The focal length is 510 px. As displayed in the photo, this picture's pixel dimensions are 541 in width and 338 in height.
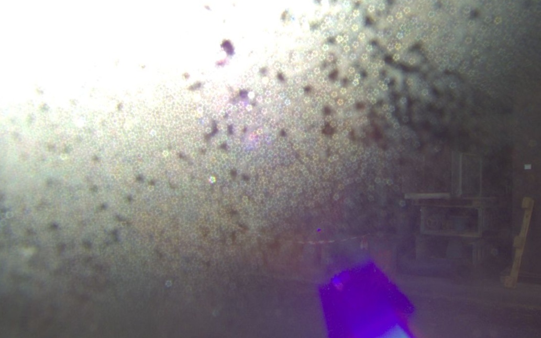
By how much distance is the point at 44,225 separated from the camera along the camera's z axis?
11.4 metres

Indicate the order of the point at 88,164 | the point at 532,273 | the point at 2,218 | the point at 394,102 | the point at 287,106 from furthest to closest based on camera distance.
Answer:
the point at 287,106 → the point at 394,102 → the point at 88,164 → the point at 2,218 → the point at 532,273

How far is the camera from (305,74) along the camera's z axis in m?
17.0

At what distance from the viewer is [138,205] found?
1102cm

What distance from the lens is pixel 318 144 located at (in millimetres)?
23662

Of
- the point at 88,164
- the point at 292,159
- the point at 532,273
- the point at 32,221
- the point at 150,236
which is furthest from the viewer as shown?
the point at 292,159

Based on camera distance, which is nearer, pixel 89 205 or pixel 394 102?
pixel 89 205

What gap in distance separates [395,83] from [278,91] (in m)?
4.48

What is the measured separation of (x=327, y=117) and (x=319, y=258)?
15477 mm

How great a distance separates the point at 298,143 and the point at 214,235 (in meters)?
13.1

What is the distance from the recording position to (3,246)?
10764 mm

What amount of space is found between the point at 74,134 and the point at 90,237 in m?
5.94

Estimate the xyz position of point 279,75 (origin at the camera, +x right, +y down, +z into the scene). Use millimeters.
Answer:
(329, -3020, 17347)

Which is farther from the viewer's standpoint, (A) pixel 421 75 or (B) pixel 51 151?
(A) pixel 421 75

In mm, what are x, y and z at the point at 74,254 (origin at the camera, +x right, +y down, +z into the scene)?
(-3657, 1535, 9678)

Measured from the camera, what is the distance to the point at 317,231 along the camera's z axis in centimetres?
858

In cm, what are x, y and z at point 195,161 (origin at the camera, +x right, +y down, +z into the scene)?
(-289, -29, 2001)

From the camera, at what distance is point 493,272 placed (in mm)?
7910

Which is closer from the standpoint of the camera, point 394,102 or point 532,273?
point 532,273

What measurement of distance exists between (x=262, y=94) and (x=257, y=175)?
13.7 ft

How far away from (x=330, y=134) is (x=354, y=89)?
201 inches

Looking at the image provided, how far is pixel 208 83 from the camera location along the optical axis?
62.7 feet

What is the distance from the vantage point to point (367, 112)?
71.1ft
